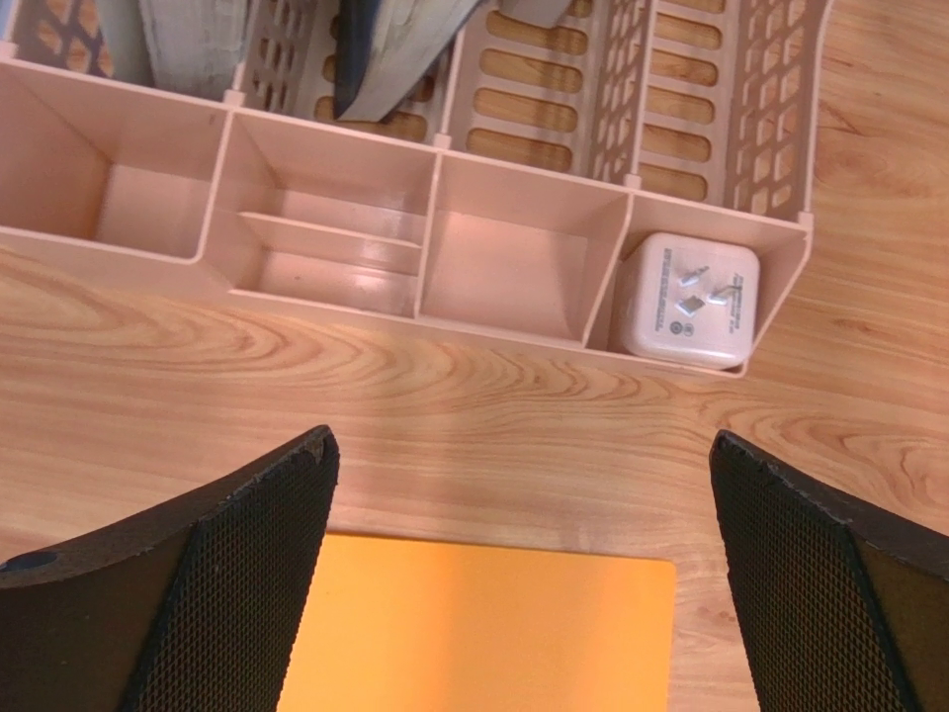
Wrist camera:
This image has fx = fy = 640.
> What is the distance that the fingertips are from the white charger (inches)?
Measured from the fingertips, the white charger is 6.5in away.
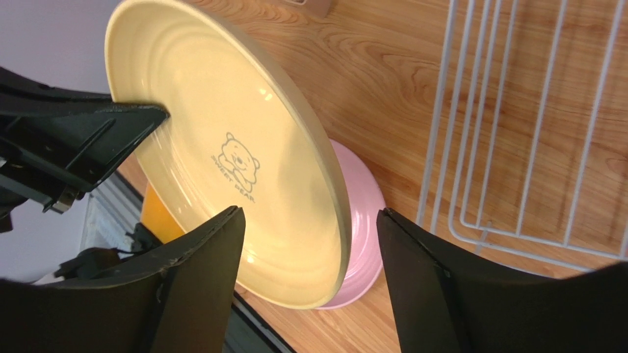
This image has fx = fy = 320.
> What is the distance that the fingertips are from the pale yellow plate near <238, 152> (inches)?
Measured from the fingertips, the pale yellow plate near <238, 152> is 2.7in away.
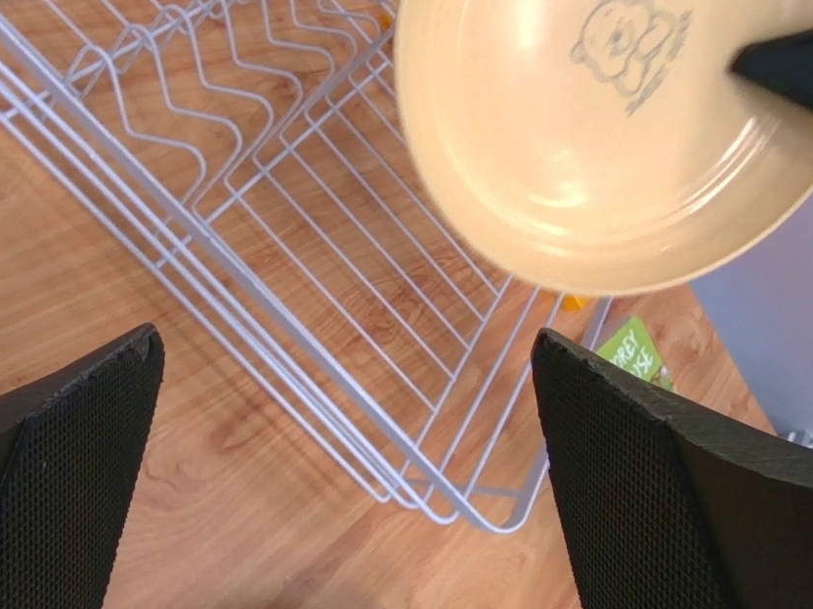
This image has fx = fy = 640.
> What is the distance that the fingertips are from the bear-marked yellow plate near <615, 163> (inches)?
Measured from the fingertips, the bear-marked yellow plate is 6.9in away.
